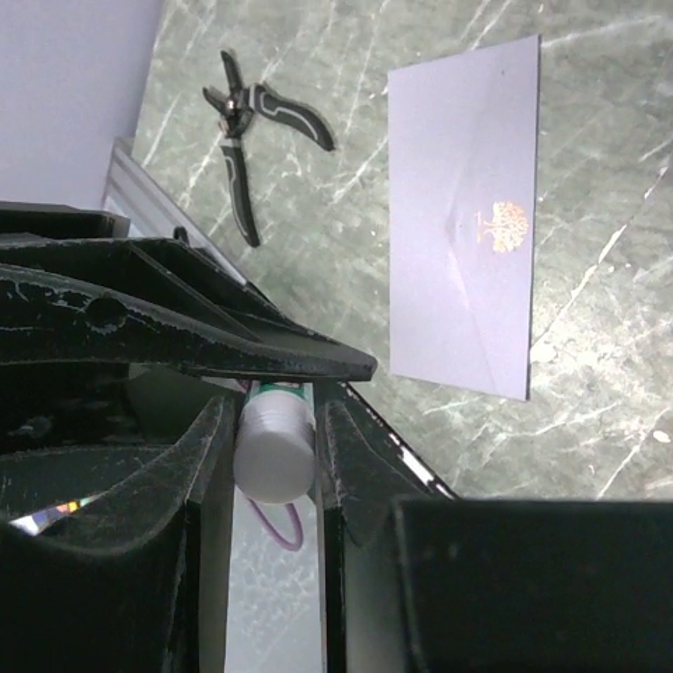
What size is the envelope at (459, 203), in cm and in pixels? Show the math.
Physical size ≈ 21.7 cm
Edges: (455, 384), (464, 53)
Size in the image = √((464 - 455)² + (384 - 53)²) = 331 px
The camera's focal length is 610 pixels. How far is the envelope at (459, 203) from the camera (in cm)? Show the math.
Depth = focal length · physical size / size in the image = 610 · 21.7 / 331 = 40.0 cm
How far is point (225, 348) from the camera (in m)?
0.15
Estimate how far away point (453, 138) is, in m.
0.40
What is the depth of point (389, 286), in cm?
45.9
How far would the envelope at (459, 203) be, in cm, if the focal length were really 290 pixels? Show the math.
Depth = focal length · physical size / size in the image = 290 · 21.7 / 331 = 19.0 cm
